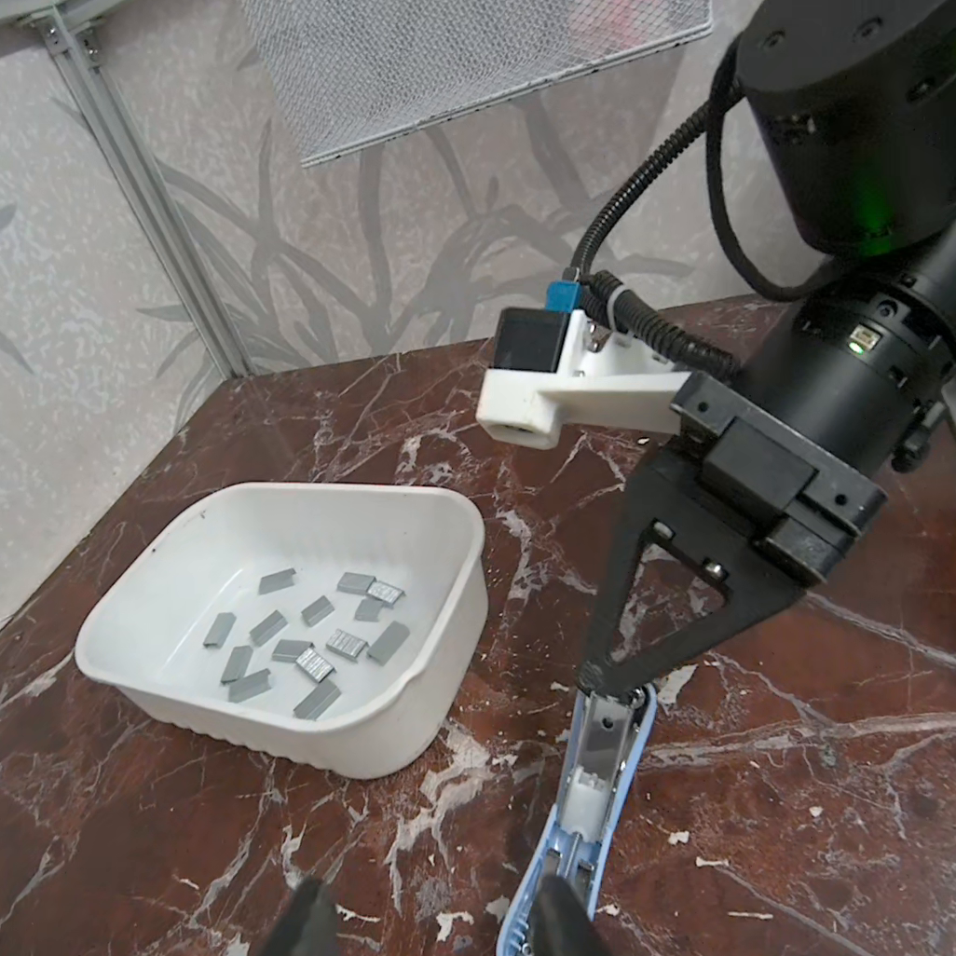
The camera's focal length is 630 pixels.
Left or right: which lateral move takes the gripper away from the tray at pixel x=381, y=744?
A: right
B: left
=> A
Is the opened stapler at pixel x=580, y=801 positioned right of where the gripper is?
A: No
B: Yes
=> B
If the gripper were moved 6 centimetres forward, would its fingertips pass beyond the opened stapler at pixel x=580, y=801?
A: No
B: Yes
=> A
